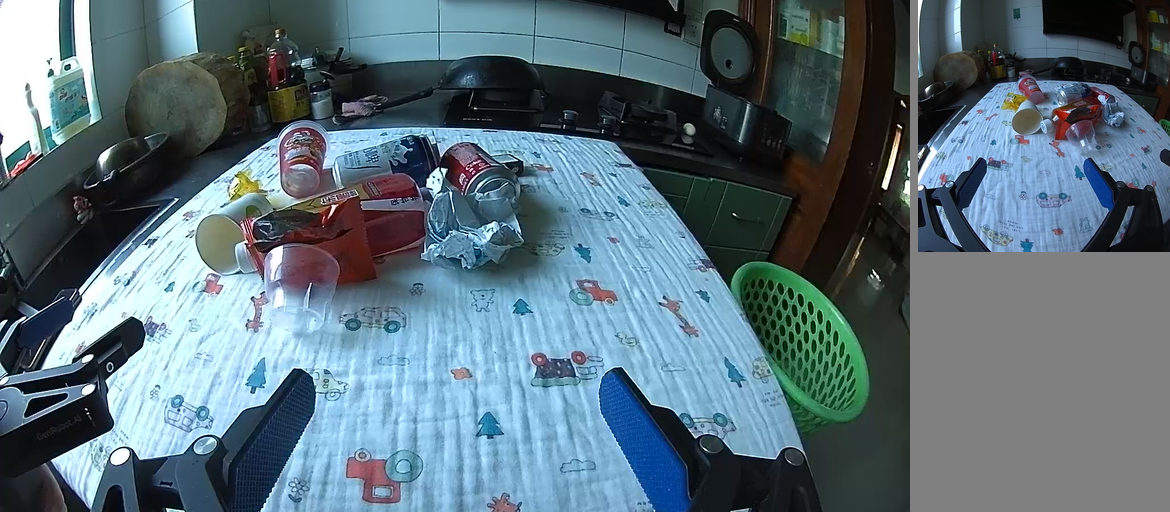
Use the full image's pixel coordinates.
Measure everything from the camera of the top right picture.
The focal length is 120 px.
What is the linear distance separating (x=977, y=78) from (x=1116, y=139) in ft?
2.75

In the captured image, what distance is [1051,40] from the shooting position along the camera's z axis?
38.40 inches

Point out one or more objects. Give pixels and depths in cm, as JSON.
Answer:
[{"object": "paper cup", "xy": [1026, 121], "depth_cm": 27.7}, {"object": "orange snack bag", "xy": [1076, 114], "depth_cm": 22.9}]

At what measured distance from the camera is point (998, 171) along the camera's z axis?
20.7 cm

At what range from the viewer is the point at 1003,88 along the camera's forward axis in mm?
598

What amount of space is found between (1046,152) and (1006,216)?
0.15m

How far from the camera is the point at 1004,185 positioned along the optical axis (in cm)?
18.4

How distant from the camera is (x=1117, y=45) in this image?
95.1 centimetres

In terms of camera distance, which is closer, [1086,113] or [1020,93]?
[1086,113]

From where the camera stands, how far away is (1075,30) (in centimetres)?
85.7

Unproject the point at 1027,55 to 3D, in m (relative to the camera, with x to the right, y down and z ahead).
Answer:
(-0.160, -0.718, 1.065)

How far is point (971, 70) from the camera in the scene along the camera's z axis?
622mm

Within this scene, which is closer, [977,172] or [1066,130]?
[977,172]

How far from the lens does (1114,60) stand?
1.07m

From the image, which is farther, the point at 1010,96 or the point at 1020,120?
the point at 1010,96

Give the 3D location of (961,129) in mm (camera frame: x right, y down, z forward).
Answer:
(-258, 11, 311)

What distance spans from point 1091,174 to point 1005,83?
2.387ft

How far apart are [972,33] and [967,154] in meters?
1.07
